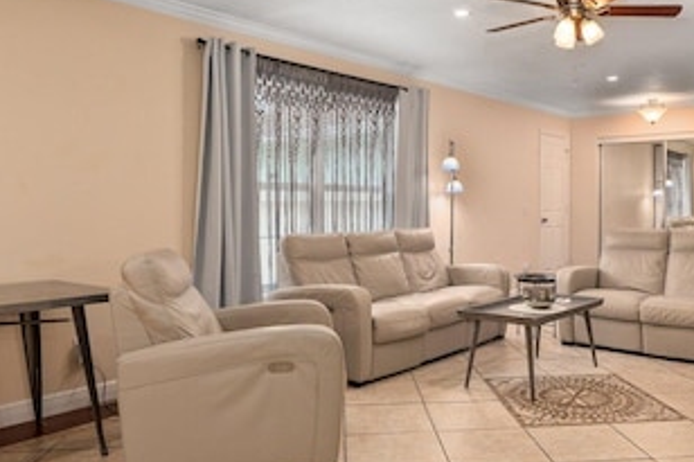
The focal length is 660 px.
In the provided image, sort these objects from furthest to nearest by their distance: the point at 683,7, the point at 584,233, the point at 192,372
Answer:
the point at 584,233 > the point at 683,7 > the point at 192,372

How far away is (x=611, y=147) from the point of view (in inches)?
327

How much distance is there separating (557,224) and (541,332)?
276cm

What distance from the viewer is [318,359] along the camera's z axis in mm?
2923

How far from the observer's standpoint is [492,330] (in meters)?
5.41

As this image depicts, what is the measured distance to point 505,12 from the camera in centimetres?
418

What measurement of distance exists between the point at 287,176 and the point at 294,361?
2.34 meters

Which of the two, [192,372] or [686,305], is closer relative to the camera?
[192,372]

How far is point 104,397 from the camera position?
163 inches

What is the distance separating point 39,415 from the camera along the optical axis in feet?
12.1

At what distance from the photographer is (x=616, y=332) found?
4.99m

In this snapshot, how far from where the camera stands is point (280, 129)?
495 centimetres

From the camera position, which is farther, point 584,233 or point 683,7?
point 584,233

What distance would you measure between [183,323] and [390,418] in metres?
1.30

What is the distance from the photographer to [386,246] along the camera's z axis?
525 centimetres

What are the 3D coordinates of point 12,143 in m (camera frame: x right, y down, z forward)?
(-1.75, -0.48, 3.68)

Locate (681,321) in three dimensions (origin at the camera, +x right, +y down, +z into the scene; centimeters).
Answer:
(243, 65, 458)

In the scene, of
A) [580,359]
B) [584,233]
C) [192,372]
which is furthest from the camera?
[584,233]

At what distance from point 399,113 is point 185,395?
3.64 metres

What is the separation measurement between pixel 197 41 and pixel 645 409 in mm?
3621

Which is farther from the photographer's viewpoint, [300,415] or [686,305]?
[686,305]

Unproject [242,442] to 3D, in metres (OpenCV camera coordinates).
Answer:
(-0.42, 0.88, 2.89)

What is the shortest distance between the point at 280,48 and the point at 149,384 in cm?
295
